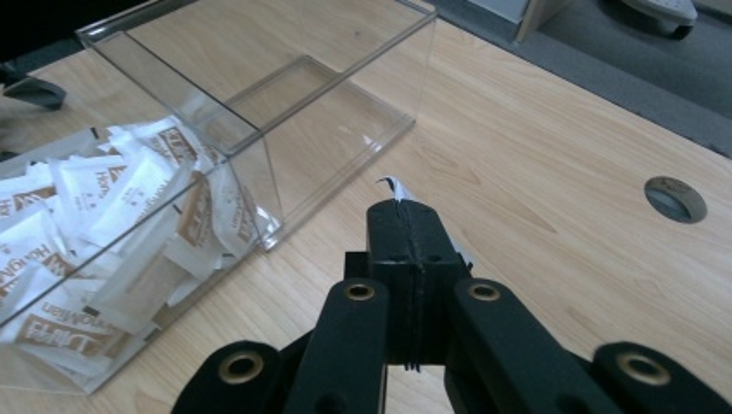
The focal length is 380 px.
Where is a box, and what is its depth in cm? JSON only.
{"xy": [237, 99], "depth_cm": 37.0}
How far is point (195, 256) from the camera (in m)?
0.228
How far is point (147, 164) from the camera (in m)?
0.239
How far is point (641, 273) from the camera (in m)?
0.280
